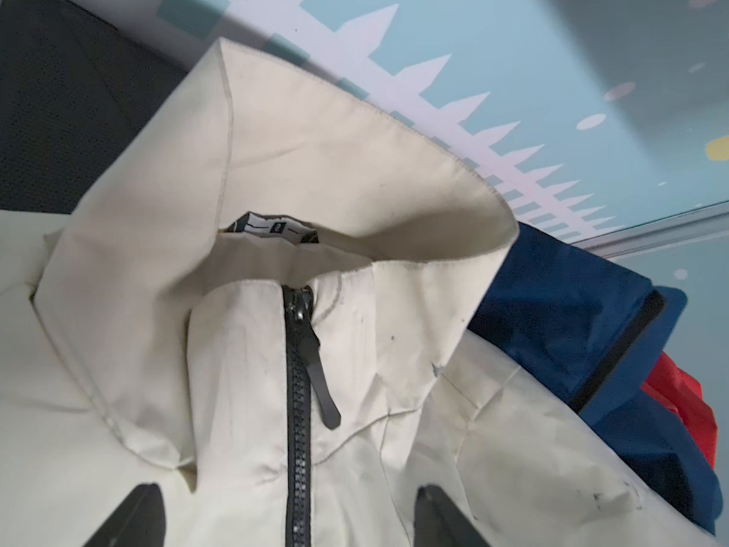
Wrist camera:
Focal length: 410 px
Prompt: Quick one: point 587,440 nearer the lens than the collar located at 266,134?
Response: no

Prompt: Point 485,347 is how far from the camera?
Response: 0.30 metres

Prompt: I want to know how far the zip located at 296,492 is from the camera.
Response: 0.17 metres

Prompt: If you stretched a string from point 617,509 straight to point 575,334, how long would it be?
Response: 0.10 metres

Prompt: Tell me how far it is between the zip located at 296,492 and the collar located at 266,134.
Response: 0.15 metres

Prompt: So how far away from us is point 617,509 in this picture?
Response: 0.27 metres

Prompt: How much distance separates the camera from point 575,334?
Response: 0.30 metres

